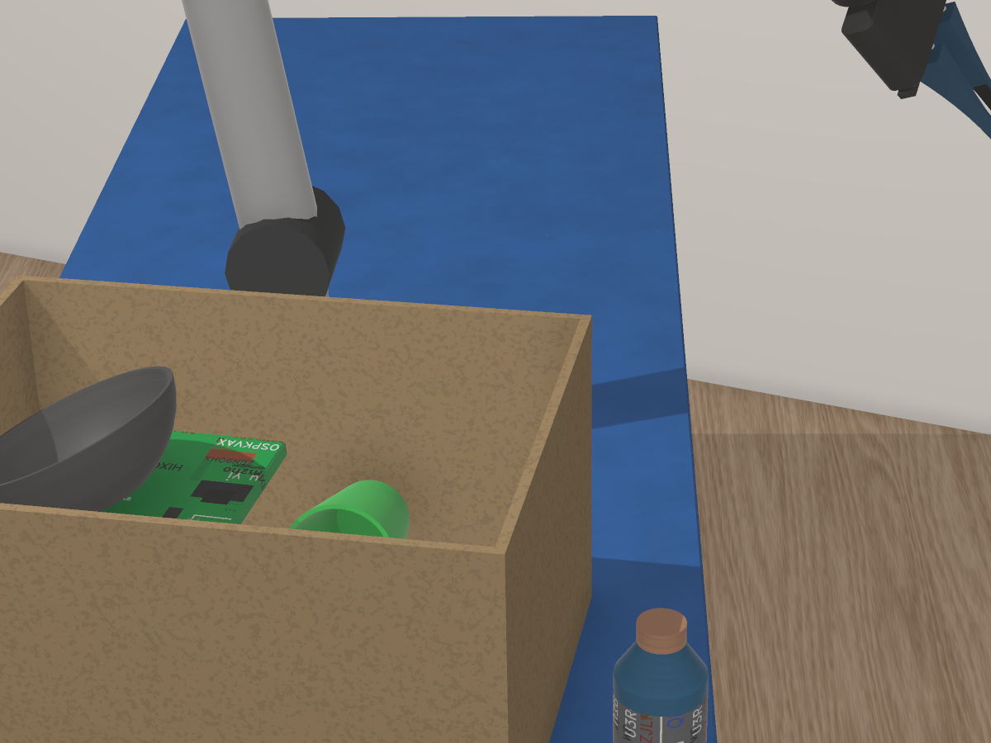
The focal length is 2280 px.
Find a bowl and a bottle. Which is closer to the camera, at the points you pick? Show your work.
Bowl: pixel (79, 428), depth ~ 151.5 cm
Bottle: pixel (660, 684), depth ~ 134.7 cm
Compare the depths: 134.7 < 151.5
Closer: bottle
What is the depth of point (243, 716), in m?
1.321
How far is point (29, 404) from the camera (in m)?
1.587
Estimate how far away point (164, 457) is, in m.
1.519
